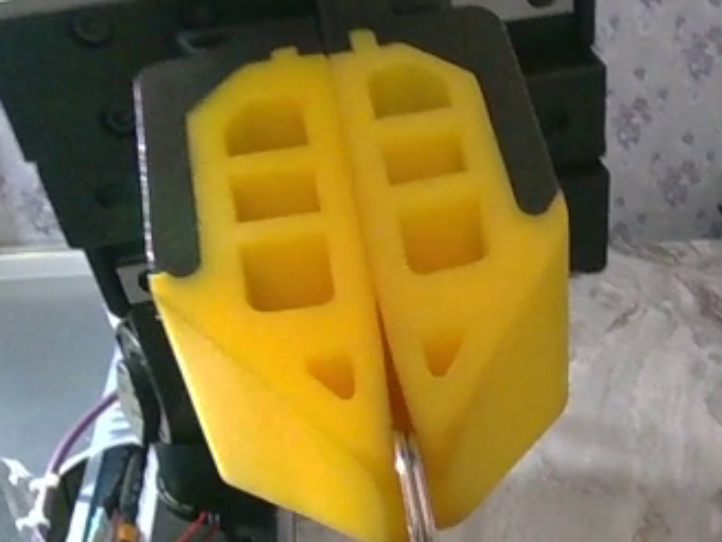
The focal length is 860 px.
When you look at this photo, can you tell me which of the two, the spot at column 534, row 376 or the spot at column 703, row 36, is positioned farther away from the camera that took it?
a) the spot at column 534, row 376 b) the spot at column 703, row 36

b

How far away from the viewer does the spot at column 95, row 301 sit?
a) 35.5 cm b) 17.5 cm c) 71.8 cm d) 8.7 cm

c

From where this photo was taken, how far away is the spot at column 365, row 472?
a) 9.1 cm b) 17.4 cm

a

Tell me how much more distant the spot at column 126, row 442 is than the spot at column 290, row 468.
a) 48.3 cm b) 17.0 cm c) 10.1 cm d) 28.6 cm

a

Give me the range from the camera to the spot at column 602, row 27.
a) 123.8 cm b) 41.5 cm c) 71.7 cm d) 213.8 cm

c

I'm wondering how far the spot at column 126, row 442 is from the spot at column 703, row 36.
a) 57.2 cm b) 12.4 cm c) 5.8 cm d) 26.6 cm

a

